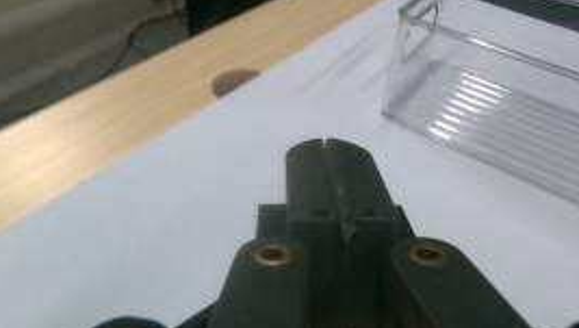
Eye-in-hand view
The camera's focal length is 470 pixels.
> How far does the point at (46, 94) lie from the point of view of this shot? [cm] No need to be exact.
Roughly 144 centimeters.
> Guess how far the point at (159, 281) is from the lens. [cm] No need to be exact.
Looks like 21 centimeters.
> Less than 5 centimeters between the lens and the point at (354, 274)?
No
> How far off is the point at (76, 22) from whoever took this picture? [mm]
About 1766 millimeters.
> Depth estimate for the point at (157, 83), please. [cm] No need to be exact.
Roughly 36 centimeters.
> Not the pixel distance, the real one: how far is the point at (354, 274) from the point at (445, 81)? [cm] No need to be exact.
22 centimeters
